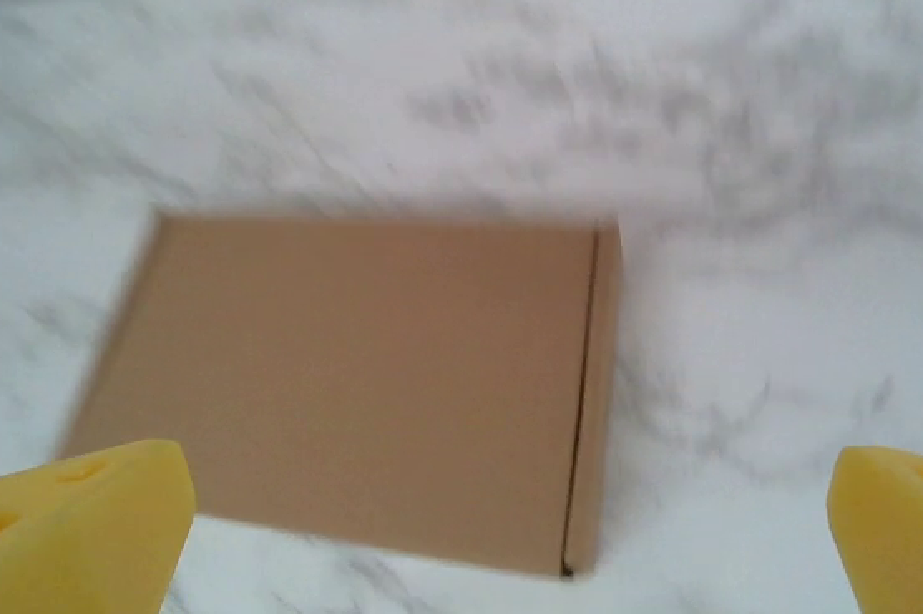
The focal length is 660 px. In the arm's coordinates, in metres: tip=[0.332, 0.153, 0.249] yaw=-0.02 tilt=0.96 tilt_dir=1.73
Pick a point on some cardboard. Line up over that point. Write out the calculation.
Cardboard: at (379, 384)
Where the gripper would land: (638, 553)
Error right in the picture ≈ -0.114 m
Error up in the picture ≈ 0.072 m
Picture right, in the arm's axes = (cos(yaw), sin(yaw)) = (cos(-0.02), sin(-0.02)) = (1.000, -0.020)
Picture up, in the arm's axes = (-sin(yaw), cos(yaw)) = (0.020, 1.000)
Move = error right * picture right + error up * picture up = -0.114 * (1.000, -0.020) + 0.072 * (0.020, 1.000) = (-0.113, 0.074) m
New position = tip + move = (0.332, 0.153) + (-0.113, 0.074) = (0.219, 0.227) m
Distance to move = sqrt((-0.113)^2 + 0.074^2) = 0.135 m
Already lined up (within 0.02 m)? 0.135 >= 0.02, so no
